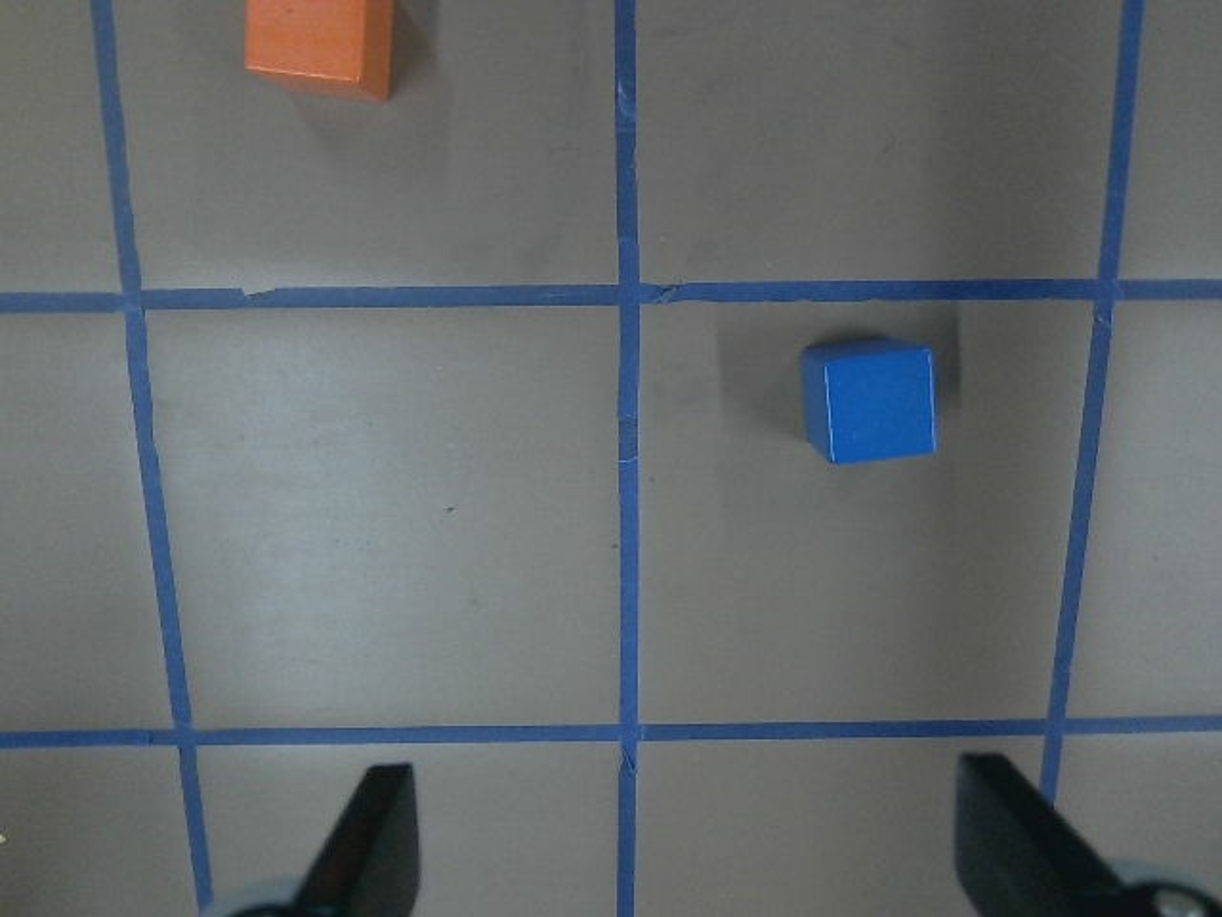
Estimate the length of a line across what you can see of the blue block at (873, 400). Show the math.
Real span ≈ 5.9 cm
Edges: (806, 405), (934, 396)
Apparent span = √((934 − 806)² + (405 − 396)²) = 128 px
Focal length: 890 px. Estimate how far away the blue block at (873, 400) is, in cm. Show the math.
Depth = focal length × real span / apparent span = 890 × 5.9 / 128 = 41.0 cm
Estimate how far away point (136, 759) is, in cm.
49.3
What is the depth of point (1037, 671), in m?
0.489
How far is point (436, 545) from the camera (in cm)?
46.8
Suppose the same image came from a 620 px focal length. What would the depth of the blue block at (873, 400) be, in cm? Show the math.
Depth = focal length × real span / apparent span = 620 × 5.9 / 128 = 28.6 cm
